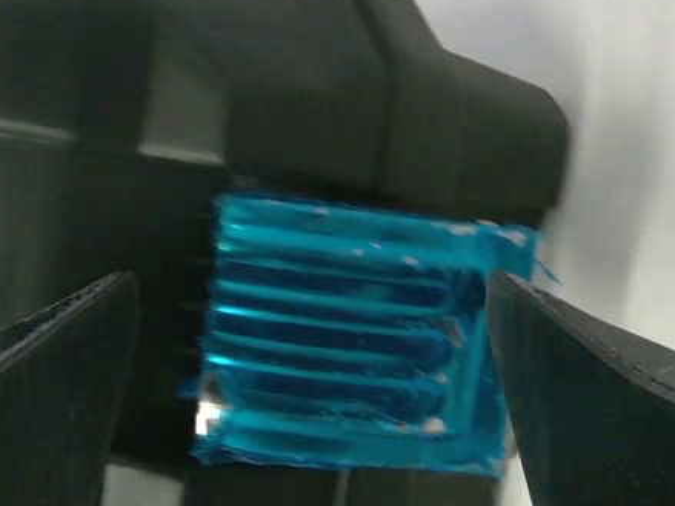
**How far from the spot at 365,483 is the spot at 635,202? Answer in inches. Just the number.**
5.5

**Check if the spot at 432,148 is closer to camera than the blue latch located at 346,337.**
No

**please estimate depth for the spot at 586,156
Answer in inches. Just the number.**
9.5

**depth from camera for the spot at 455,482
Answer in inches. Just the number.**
9.9

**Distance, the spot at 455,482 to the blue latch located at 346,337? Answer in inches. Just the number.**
4.8

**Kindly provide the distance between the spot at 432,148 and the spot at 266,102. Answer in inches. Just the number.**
2.2

